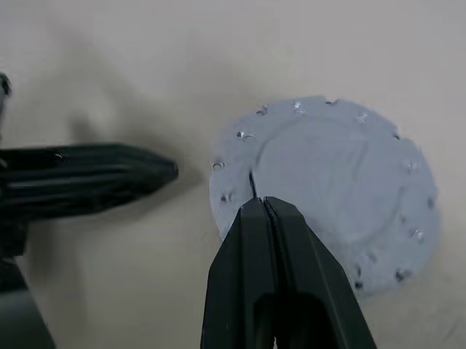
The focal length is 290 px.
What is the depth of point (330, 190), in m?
0.111
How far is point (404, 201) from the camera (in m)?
0.111
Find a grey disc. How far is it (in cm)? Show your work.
Pixel: (333, 159)
Endpoints: (217, 141), (438, 234)
Size in the image = √((438 - 217)² + (234 - 141)²) = 240 px
True size ≈ 9.3 cm
Distance = focal length × true size / size in the image = 290 × 9.3 / 240 = 11.2 cm
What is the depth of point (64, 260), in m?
0.143
